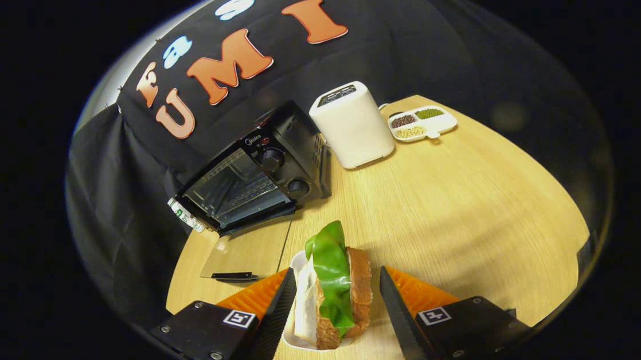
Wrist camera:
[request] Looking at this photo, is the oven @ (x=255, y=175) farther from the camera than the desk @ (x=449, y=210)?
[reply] Yep
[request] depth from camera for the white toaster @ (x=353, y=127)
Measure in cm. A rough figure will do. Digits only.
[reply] 32
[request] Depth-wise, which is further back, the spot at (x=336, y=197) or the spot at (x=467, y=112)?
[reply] spot at (x=467, y=112)
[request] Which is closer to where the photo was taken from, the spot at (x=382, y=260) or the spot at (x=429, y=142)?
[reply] spot at (x=382, y=260)
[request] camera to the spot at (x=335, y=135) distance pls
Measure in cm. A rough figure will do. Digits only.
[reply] 33
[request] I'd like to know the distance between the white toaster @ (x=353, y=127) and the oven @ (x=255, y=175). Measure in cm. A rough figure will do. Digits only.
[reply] 34
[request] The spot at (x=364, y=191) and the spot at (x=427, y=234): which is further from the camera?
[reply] spot at (x=364, y=191)
